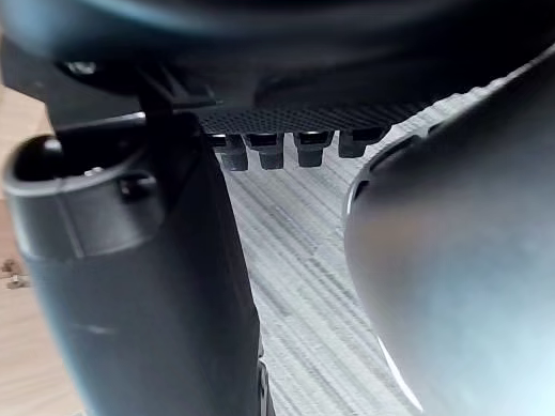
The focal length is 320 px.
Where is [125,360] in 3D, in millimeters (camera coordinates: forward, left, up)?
(56, 27, -27)

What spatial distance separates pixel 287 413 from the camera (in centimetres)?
69.2

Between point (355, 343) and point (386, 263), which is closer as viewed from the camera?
point (386, 263)

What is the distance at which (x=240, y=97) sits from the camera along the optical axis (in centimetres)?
6.1

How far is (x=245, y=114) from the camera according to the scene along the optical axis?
0.069 metres

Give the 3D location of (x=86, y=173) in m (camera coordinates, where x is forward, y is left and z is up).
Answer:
(0.047, 0.028, 0.005)

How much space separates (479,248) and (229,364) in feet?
0.191

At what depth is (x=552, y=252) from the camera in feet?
0.200

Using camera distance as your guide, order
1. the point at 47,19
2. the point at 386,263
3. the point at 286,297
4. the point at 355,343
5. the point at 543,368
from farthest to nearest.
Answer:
the point at 286,297 → the point at 355,343 → the point at 386,263 → the point at 543,368 → the point at 47,19

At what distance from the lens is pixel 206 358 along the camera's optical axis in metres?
0.062

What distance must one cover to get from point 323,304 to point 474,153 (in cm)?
62.0

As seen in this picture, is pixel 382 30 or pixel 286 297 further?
pixel 286 297

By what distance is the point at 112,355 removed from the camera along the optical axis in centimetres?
5.6

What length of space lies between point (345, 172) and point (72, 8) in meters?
0.618

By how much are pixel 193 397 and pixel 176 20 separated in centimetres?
6.5

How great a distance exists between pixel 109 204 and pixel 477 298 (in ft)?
0.240

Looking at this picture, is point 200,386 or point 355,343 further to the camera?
point 355,343

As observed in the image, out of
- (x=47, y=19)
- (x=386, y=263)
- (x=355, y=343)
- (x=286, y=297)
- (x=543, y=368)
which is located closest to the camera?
(x=47, y=19)

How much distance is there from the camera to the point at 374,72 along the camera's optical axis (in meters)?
0.055

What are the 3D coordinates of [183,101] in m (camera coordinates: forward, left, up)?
(0.057, 0.017, 0.019)

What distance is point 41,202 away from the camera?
44 mm

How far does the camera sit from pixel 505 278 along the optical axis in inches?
2.58
